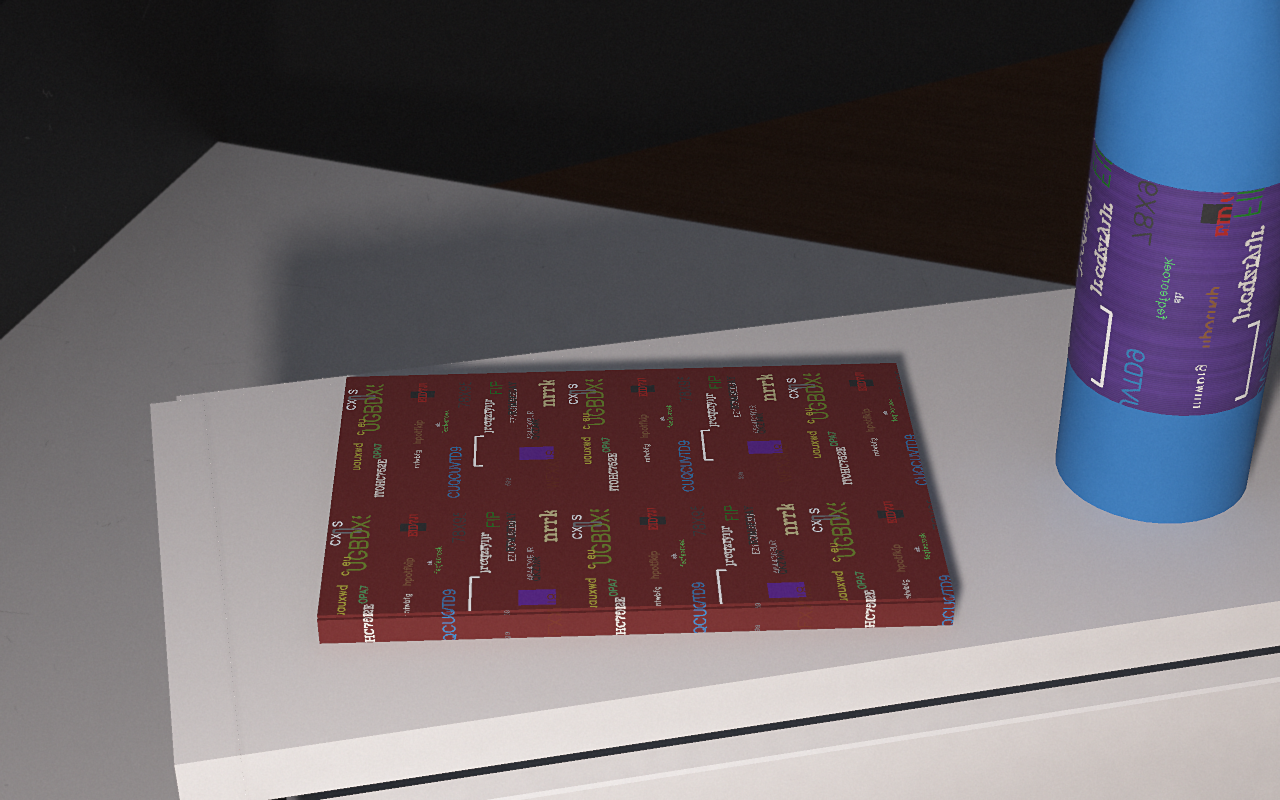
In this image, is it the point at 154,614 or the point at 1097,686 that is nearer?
the point at 1097,686

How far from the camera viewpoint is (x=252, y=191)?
1472 millimetres

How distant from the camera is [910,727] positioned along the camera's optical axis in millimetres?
640

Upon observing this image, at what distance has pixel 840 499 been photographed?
682mm

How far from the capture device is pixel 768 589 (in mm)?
646

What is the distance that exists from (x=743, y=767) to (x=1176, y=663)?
269mm

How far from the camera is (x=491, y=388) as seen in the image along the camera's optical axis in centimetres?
73.4

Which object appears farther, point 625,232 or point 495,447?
point 625,232

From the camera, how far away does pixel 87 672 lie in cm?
107.4

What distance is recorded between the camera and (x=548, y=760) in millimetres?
795

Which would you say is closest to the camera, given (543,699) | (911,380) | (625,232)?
(543,699)

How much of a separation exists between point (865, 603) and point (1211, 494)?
0.398 feet

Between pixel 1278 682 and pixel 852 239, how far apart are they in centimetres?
208.9

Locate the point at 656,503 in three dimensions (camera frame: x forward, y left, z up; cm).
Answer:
(68.1, -0.5, -3.1)

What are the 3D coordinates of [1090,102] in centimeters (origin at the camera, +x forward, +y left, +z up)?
(303.3, -60.9, 40.2)

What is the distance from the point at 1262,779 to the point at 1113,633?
7.6cm

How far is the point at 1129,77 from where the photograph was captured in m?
0.623
